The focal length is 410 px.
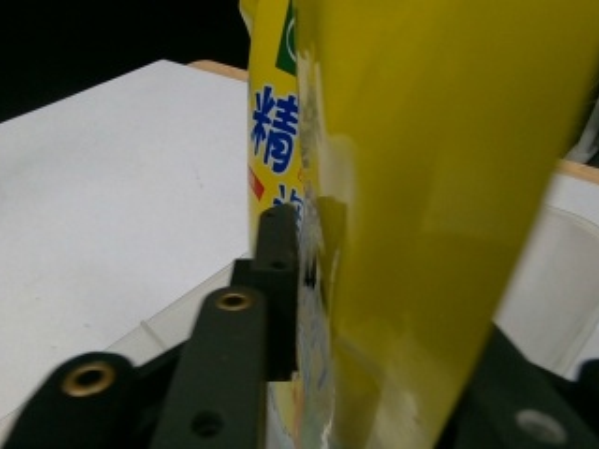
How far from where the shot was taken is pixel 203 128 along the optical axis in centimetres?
44.3

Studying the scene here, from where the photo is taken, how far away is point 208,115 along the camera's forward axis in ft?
1.530

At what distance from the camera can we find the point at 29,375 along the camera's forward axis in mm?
229

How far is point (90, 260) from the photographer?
29.7cm

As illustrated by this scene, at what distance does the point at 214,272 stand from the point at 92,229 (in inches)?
4.89

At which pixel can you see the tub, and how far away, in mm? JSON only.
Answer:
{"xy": [577, 281], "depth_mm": 165}

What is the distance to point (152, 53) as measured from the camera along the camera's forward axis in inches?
40.35

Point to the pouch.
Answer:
(448, 169)

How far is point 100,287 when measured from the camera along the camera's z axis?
276 mm

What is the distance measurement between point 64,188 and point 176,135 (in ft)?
0.409

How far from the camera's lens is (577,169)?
0.350 metres

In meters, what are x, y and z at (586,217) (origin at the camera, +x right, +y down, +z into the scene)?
(0.198, -0.005, 0.288)

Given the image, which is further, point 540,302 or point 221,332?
point 540,302

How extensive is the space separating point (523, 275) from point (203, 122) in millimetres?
367

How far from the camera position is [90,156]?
1.373 ft

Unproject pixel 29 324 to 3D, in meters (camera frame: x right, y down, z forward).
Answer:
(-0.177, 0.065, 0.256)

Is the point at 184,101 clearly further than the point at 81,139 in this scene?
Yes

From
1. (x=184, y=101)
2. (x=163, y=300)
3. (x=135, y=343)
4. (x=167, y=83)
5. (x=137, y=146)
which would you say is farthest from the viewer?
(x=167, y=83)

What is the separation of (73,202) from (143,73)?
0.315 meters
